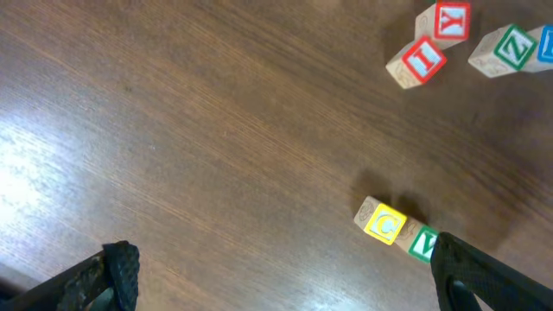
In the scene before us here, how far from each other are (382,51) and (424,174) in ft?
0.42

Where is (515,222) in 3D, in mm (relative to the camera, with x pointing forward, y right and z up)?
(287, 246, -68)

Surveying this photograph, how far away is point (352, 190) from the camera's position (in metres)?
0.28

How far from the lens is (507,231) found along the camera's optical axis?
0.29 m

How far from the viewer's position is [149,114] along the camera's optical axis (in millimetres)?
261

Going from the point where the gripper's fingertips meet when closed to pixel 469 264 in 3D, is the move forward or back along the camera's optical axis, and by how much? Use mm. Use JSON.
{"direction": "back", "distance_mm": 21}

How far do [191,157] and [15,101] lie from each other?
0.17m

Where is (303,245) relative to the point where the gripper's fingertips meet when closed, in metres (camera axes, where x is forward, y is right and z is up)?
(0.183, 0.028, -0.055)

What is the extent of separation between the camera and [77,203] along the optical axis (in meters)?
0.27

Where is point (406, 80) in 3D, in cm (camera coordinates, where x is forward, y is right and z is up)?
(25.5, 11.8, 6.9)

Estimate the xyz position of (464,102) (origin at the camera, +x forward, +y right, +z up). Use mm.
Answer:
(274, 185, 53)

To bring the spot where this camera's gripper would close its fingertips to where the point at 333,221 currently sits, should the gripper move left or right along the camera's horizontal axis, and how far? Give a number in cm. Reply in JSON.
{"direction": "right", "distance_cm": 5.7}

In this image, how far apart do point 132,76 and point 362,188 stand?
0.24 m

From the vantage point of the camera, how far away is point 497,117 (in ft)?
0.91

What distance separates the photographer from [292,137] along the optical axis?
26.9cm

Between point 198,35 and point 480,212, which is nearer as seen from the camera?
point 198,35

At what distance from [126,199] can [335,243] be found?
208mm

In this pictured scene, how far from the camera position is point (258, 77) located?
10.33 inches

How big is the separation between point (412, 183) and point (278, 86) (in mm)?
163

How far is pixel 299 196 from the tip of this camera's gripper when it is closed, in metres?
0.18

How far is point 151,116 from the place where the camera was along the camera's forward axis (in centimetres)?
26.1

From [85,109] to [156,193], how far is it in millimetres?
101

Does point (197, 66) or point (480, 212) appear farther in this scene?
point (480, 212)

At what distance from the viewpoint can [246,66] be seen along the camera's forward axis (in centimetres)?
26.1
